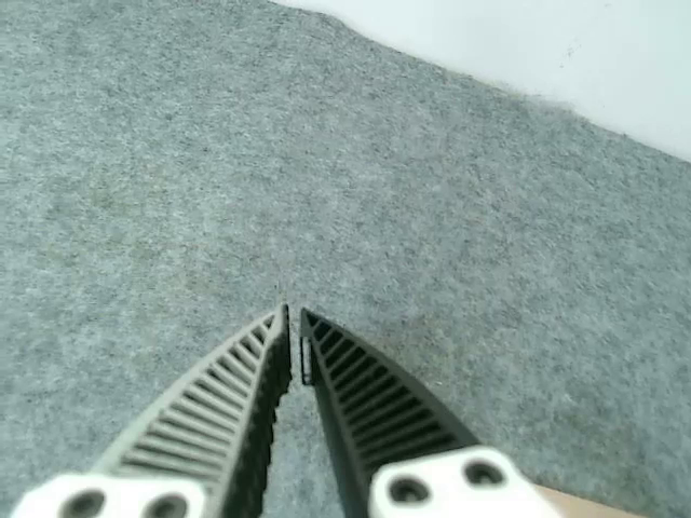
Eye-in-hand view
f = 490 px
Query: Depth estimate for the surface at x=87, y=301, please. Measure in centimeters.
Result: About 23 centimeters.
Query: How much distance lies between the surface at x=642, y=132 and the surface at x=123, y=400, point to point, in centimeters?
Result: About 40 centimeters.
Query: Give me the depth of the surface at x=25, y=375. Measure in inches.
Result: About 8 inches.
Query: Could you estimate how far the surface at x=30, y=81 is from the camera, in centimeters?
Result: About 28 centimeters.
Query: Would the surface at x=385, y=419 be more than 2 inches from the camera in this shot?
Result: Yes.
